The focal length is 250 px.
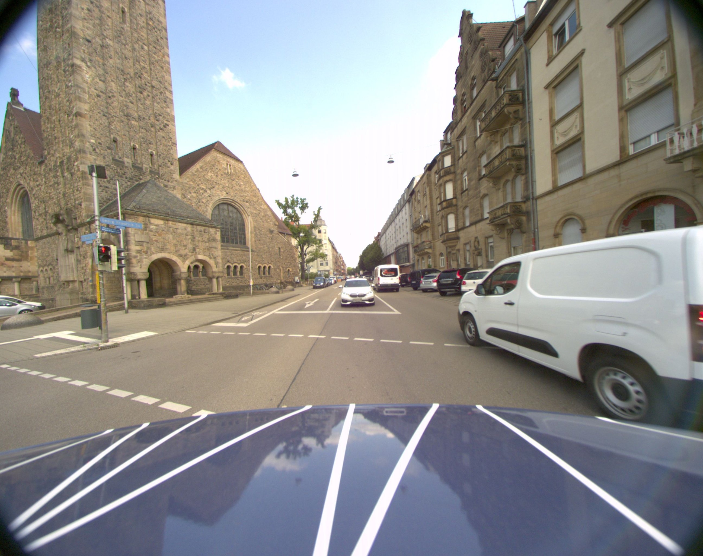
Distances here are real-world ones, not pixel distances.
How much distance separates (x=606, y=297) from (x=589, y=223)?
536 inches

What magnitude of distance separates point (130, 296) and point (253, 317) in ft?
37.1

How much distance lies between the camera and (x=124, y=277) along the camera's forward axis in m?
16.8

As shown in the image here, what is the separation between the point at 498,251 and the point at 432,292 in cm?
619

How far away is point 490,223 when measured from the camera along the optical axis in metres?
18.6

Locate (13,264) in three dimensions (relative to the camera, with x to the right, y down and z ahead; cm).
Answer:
(-2998, -143, 2180)

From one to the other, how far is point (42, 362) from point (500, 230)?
23.7 metres

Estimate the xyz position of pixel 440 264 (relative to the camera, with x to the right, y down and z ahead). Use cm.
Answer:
(1182, -223, 3341)

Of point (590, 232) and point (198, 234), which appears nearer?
point (590, 232)

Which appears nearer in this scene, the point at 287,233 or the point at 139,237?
the point at 139,237

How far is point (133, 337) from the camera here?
9.13 meters

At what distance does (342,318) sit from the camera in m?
10.1

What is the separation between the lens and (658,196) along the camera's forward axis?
9.25m

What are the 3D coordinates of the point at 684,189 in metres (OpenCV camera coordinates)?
(11.47, -3.13, 8.54)

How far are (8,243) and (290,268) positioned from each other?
29.5m

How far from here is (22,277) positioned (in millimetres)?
22188

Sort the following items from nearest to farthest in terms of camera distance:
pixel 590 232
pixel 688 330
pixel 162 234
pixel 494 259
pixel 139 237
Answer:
pixel 688 330 < pixel 590 232 < pixel 139 237 < pixel 162 234 < pixel 494 259

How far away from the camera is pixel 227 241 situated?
32.5 metres

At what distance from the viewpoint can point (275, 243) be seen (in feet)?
130

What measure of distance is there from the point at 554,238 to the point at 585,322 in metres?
15.2

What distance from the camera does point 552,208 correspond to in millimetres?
14191

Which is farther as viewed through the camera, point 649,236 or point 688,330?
point 649,236

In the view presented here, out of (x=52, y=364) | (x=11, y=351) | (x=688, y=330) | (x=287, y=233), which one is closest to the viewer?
(x=688, y=330)
